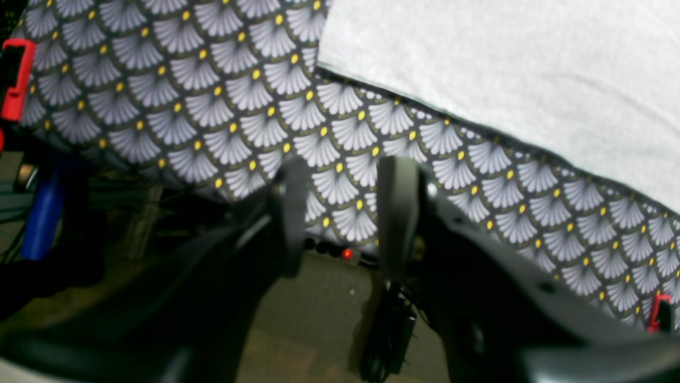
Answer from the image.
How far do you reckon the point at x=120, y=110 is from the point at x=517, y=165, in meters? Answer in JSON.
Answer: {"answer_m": 0.28}
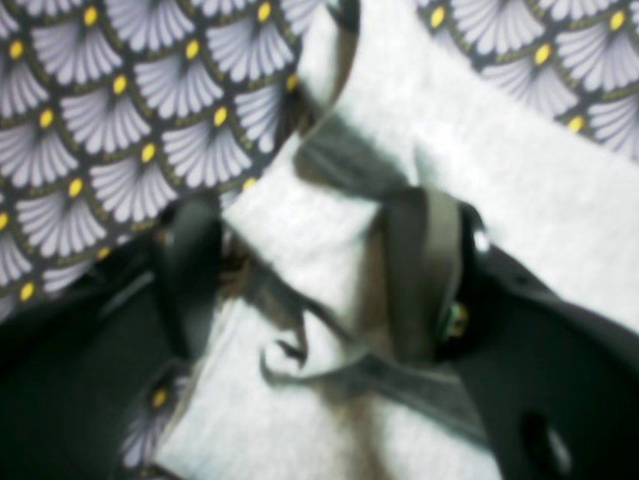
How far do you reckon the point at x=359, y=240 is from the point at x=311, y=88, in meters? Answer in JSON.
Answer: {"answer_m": 0.05}
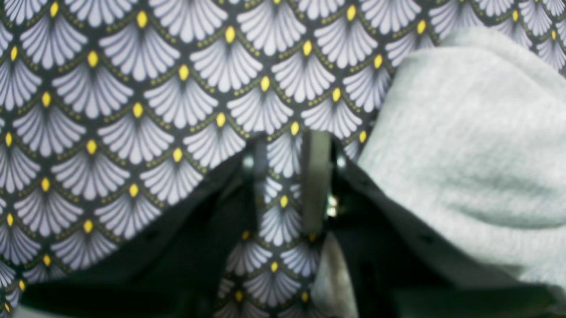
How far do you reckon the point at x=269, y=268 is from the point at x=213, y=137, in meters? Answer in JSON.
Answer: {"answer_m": 0.08}
